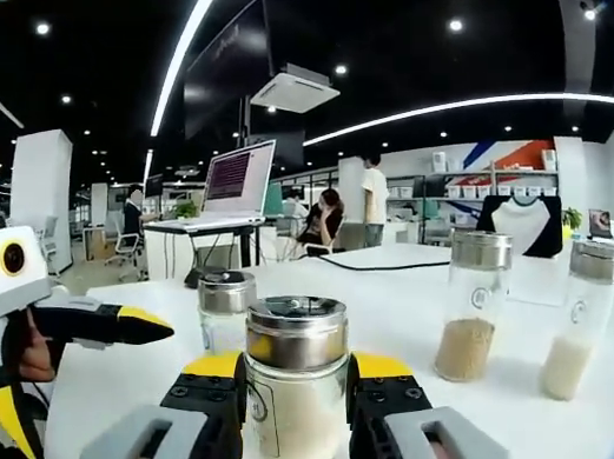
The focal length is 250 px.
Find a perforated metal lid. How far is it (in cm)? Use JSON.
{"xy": [297, 331], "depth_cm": 8.7}
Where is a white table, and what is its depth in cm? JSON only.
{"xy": [134, 396], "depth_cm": 13.4}
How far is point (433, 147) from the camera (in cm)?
453.6
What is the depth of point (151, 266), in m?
1.758
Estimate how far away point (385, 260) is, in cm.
69.1
